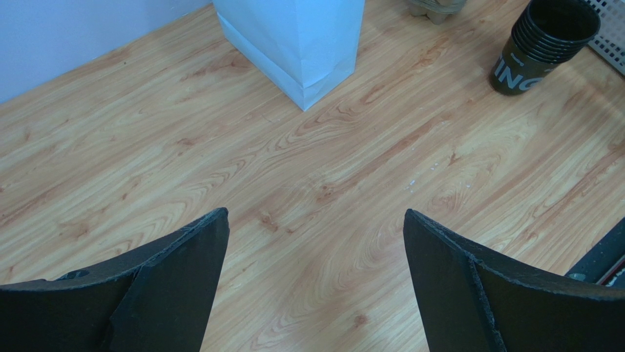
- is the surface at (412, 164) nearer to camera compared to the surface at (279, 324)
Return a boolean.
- false
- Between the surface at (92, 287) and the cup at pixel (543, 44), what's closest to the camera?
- Checking the surface at (92, 287) against the cup at pixel (543, 44), the one with less depth is the surface at (92, 287).
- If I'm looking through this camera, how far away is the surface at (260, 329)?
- The surface at (260, 329) has a depth from the camera of 38.2cm.
